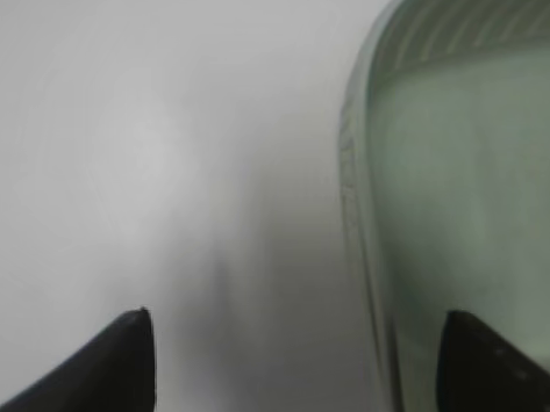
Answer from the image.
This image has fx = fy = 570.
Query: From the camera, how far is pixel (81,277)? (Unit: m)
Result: 0.206
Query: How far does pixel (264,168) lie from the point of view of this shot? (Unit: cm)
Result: 21.0
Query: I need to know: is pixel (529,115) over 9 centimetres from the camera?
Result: Yep
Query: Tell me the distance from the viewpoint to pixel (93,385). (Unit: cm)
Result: 8.9
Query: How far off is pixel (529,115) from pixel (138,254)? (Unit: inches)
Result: 6.1
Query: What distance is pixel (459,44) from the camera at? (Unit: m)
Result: 0.208
